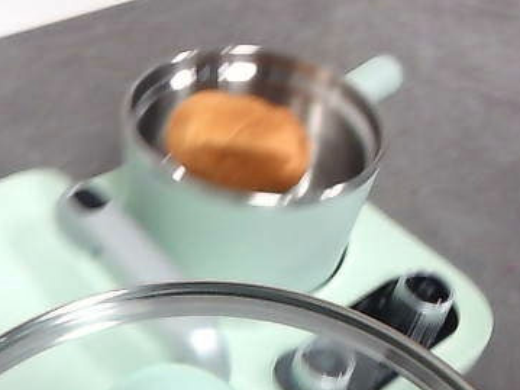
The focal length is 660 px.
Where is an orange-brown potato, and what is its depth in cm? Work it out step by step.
Position in the image: (238, 141)
Endpoints: (167, 127), (311, 155)
Size in the image = sqrt((311 - 167)^2 + (155 - 127)^2) = 147 px
True size ≈ 8.9 cm
Distance from the camera = focal length * true size / size in the image = 660 * 8.9 / 147 = 40.0 cm
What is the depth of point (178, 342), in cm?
31.9
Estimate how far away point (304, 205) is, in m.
0.35
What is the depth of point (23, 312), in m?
0.35
